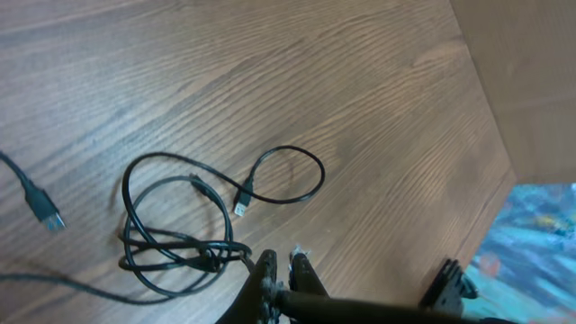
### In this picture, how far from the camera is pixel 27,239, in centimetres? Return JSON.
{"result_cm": 24.6}

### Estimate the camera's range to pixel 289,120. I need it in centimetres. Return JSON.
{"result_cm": 40.6}

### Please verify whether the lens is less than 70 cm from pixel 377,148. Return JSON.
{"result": true}

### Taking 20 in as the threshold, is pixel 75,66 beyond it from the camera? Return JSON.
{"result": false}

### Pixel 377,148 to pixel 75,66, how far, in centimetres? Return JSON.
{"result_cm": 42.4}

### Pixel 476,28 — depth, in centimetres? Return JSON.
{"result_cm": 69.6}

